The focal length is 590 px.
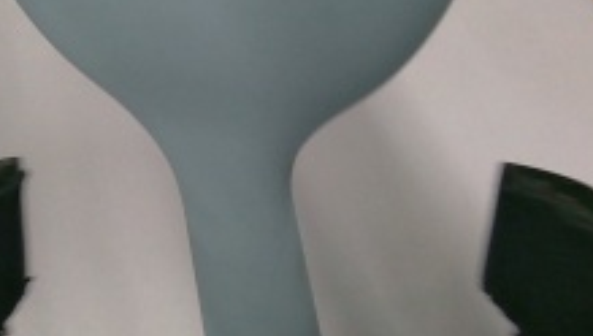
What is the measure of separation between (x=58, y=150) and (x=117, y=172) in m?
0.033

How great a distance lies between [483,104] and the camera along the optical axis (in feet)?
1.093

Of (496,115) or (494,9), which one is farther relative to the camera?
(494,9)

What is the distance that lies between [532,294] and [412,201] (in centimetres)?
20.5

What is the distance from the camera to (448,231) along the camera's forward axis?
0.289 meters

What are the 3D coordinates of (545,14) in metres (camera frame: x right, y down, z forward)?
(0.147, -0.092, 0.377)

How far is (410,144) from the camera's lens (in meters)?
0.312

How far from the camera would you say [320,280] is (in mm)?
265

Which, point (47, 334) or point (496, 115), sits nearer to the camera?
point (47, 334)

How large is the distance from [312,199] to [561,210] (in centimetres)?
20.5

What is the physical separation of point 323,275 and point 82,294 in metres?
0.105

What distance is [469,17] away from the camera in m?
0.369

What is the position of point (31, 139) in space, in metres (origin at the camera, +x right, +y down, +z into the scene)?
(-0.132, -0.014, 0.277)

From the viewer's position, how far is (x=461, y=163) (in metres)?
0.310

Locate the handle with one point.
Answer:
[261,310]

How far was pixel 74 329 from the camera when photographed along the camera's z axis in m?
0.235

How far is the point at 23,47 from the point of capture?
0.305 metres

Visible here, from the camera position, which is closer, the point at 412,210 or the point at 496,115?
the point at 412,210
